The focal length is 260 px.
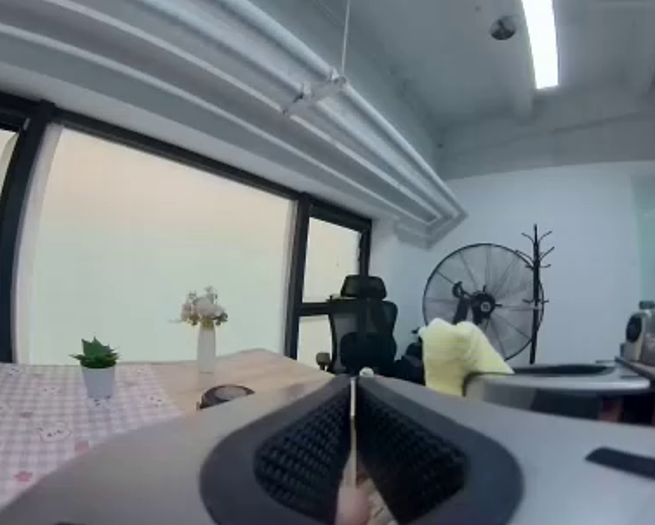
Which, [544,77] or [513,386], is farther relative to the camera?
[544,77]

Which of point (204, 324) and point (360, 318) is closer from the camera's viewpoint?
point (204, 324)

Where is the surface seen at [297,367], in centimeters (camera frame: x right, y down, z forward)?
(-13.7, 47.7, 115.2)

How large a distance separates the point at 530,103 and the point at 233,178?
322.5 cm

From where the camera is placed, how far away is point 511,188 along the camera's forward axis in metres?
2.575

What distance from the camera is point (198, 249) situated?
151.2cm

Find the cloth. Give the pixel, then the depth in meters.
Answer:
(456, 355), 0.142 meters

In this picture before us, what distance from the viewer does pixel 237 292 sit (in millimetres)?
1702

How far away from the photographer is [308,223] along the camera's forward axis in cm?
204.3

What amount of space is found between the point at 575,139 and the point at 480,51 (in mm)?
1528

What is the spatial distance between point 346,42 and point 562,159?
2625 mm

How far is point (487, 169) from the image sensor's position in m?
2.795

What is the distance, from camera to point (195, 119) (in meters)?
1.109

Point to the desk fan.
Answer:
(223,398)

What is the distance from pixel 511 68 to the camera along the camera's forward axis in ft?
6.140

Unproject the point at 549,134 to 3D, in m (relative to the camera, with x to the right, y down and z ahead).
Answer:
(2.590, -1.490, 2.248)

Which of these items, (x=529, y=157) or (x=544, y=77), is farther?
(x=529, y=157)

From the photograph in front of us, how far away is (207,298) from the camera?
0.961m

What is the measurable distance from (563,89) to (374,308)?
127.90 inches
